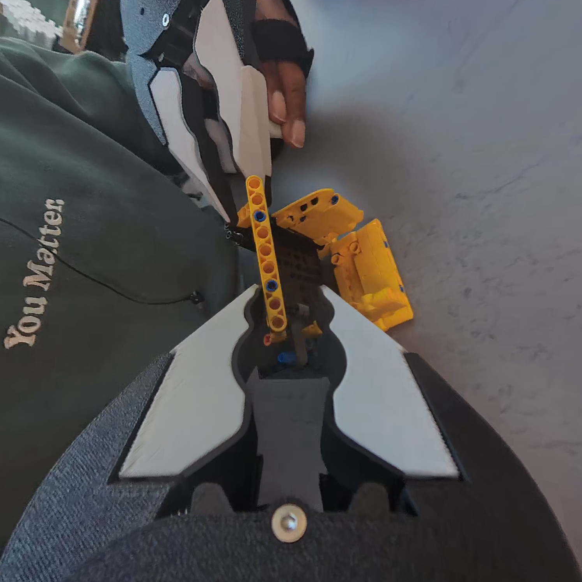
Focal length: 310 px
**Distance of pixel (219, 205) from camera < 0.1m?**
no

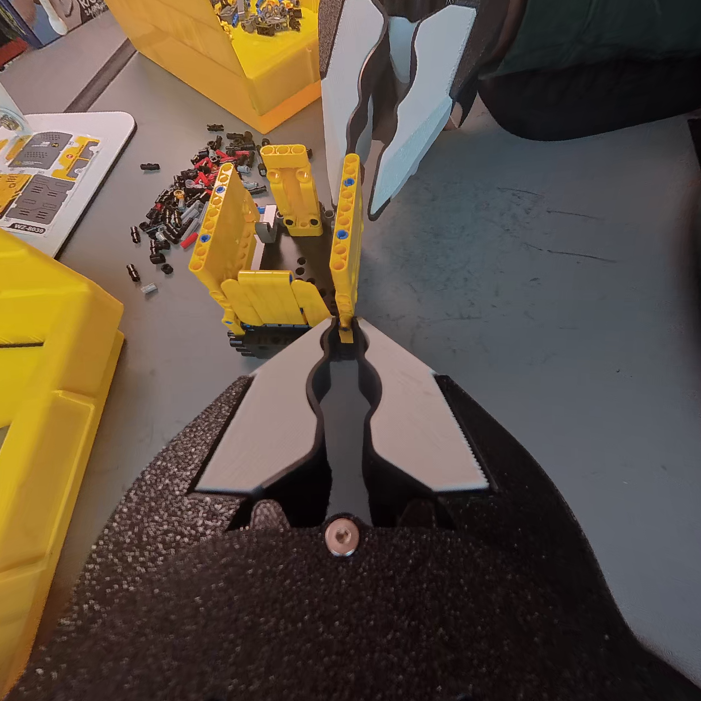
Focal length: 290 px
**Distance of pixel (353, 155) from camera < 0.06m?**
no

